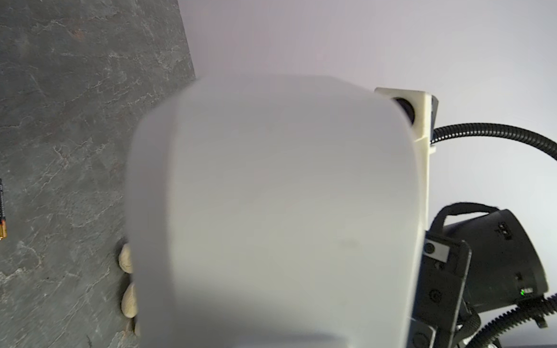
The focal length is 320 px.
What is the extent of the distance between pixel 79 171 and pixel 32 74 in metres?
0.10

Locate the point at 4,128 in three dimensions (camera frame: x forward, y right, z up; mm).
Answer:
(248, -228, 35)

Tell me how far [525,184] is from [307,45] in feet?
1.63

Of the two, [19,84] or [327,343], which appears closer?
[327,343]

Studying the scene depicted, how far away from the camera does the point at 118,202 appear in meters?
0.37

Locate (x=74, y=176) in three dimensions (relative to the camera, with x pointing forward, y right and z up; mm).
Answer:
(311, -206, -1)

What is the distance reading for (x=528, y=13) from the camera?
61.7 centimetres

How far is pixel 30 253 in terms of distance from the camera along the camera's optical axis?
258mm

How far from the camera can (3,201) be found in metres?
0.24

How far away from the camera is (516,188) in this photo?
664mm

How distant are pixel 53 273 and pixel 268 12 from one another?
572mm

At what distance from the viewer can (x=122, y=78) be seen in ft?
1.33

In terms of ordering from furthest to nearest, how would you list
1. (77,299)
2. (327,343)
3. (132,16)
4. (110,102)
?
(132,16), (110,102), (77,299), (327,343)

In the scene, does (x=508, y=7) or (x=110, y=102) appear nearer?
(x=110, y=102)

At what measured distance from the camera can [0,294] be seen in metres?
0.23

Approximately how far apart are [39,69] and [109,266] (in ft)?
0.66

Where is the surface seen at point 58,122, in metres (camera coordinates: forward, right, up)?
(0.300, -0.218, 0.048)

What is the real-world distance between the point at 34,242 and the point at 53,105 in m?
0.12

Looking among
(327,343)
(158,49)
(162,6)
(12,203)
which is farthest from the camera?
(162,6)

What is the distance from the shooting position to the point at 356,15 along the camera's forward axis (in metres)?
0.64

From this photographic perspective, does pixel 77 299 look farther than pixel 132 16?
No

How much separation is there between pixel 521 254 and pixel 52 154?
1.218 feet

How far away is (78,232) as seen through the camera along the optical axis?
30.8 cm
